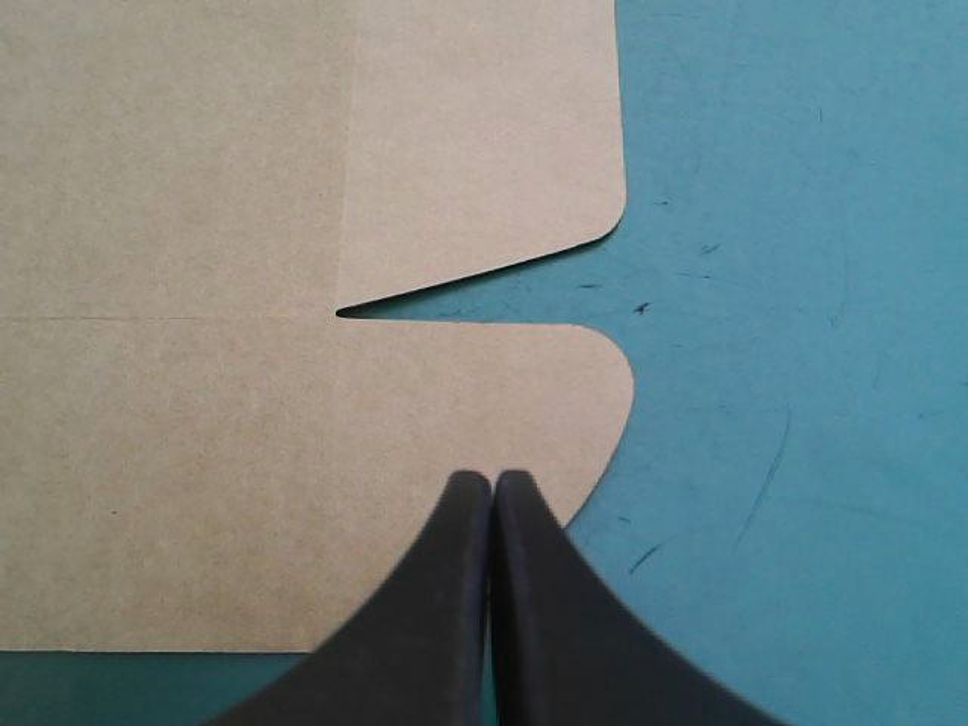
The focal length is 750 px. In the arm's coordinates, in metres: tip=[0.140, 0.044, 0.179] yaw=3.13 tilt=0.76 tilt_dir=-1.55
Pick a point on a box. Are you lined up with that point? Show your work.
Box: pixel (226, 303)
Where the gripper would land if it went straight down: (491, 575)
Offset right in the picture: about -0.088 m
Offset up in the picture: about 0.084 m
Picture right, in the arm's axes = (cos(yaw), sin(yaw)) = (cos(3.13), sin(3.13)) = (-1.000, 0.012)
Picture up, in the arm's axes = (-sin(yaw), cos(yaw)) = (-0.012, -1.000)
Move = offset right * picture right + offset up * picture up = -0.088 * (-1.000, 0.012) + 0.084 * (-0.012, -1.000) = (0.087, -0.085) m
Goal = tip + move = (0.140, 0.044) + (0.087, -0.085) = (0.227, -0.041) m
Length of the move = sqrt(0.087^2 + (-0.085)^2) = 0.122 m
Lined up (within 0.02 m)? 0.122 >= 0.02, so no
